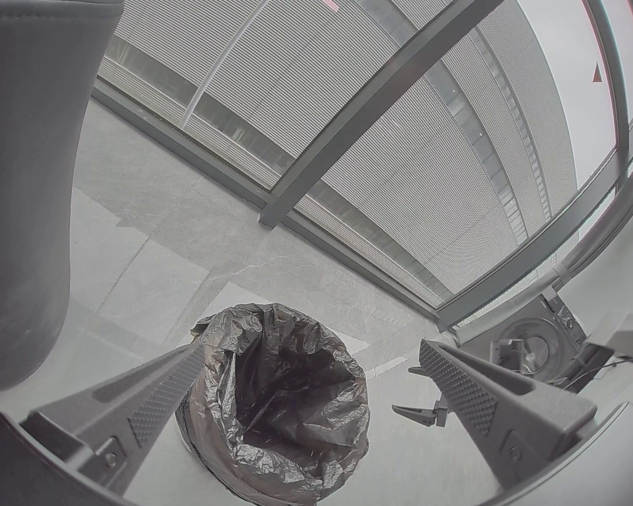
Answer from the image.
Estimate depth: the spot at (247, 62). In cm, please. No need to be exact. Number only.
58
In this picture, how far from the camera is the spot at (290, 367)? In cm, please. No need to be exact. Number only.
34
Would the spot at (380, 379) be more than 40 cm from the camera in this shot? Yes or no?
yes
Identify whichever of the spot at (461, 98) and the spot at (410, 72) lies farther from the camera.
spot at (461, 98)
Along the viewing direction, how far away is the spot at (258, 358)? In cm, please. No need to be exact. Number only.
28
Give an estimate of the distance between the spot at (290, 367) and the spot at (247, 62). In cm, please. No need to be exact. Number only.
86
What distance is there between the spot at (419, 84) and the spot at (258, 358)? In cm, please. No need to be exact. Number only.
91
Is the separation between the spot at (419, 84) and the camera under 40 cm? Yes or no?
no
